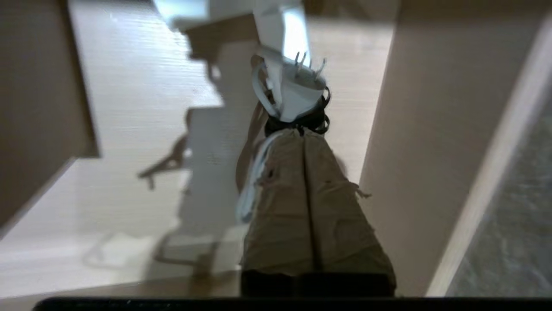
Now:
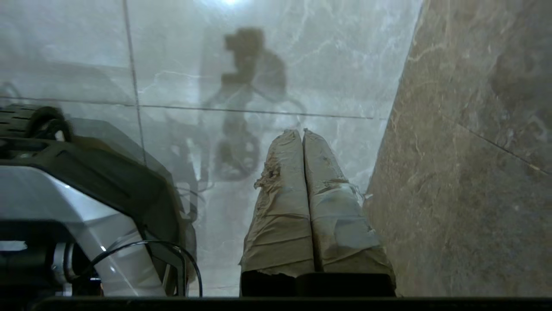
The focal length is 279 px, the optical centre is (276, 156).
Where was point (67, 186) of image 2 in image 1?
out of view
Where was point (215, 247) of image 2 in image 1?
out of view
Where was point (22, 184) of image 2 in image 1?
out of view
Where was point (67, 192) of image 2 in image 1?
out of view
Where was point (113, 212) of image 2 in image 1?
out of view
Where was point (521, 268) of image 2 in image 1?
out of view
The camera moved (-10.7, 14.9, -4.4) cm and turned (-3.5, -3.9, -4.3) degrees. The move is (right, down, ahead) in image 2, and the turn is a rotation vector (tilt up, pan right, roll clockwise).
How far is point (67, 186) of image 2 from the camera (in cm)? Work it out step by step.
Match in image 1: out of view, so can't triangulate
Estimated depth ~ 40.1 cm
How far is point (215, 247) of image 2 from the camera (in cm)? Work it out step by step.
Match in image 1: out of view, so can't triangulate
Estimated depth ~ 82.7 cm
